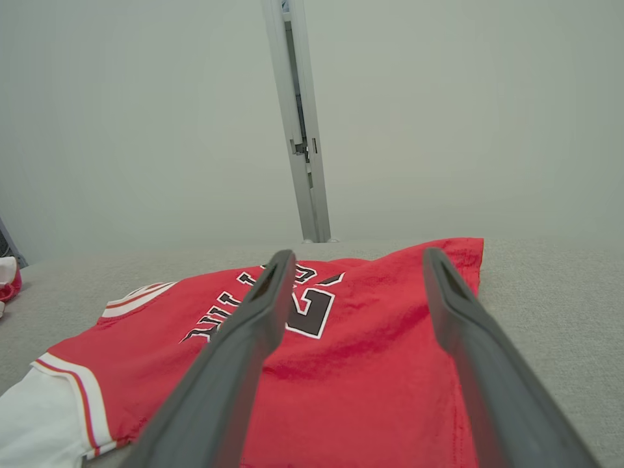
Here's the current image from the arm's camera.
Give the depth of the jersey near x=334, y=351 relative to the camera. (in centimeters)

Around 26.8 centimeters

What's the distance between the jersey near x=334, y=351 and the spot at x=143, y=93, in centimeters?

Around 79.8 centimeters

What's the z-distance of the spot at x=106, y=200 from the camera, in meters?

Around 0.943 meters

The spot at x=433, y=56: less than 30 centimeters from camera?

No

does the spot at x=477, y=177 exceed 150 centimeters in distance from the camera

No

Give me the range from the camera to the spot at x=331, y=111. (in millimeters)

Around 717 millimeters

